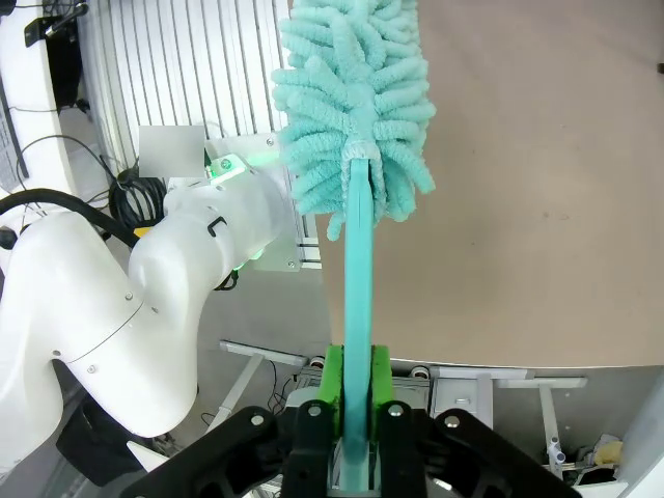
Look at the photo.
Could you estimate how far point x=431, y=317 is from the camera? Answer: 45.7 cm
Farther one, point x=387, y=335 or point x=636, y=382? Answer: point x=636, y=382
Can you tell if point x=286, y=243 is more than 50 cm away from the camera? Return a boolean. Answer: true
depth check: point x=260, y=462 vs point x=309, y=283, which is farther Answer: point x=309, y=283
Give me the direct distance from point x=260, y=462 to point x=331, y=250. Answer: 35.8 cm
Between point x=286, y=243 and point x=636, y=382, how far is it? Answer: 196.4 cm
Tell me the distance from the viewpoint to point x=331, y=250. Answer: 44.8 cm
What is the direct line distance between point x=387, y=335 and point x=431, y=317? Answer: 6.6 cm
